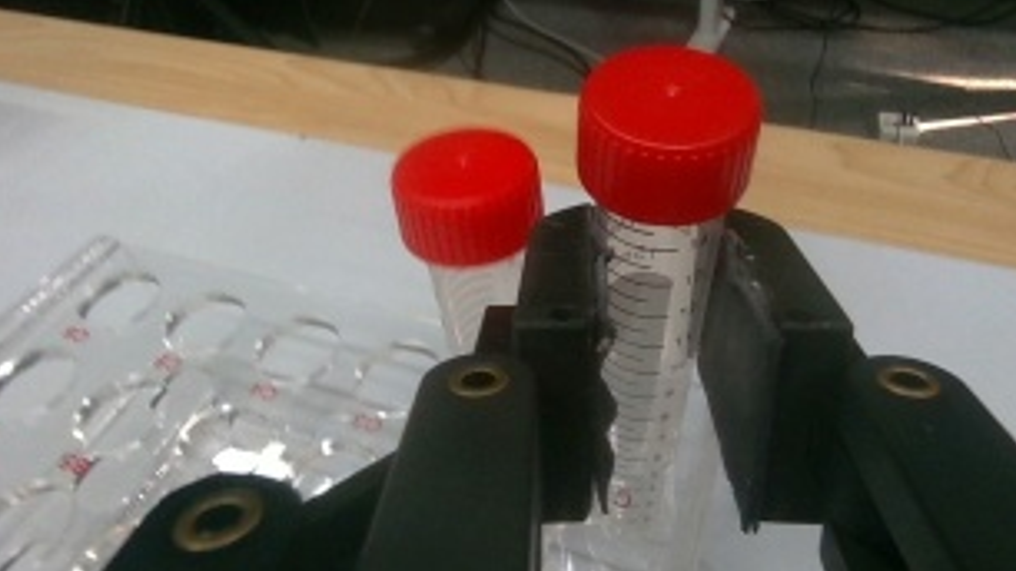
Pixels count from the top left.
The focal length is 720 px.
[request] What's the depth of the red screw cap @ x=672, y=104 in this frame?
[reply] 3 in
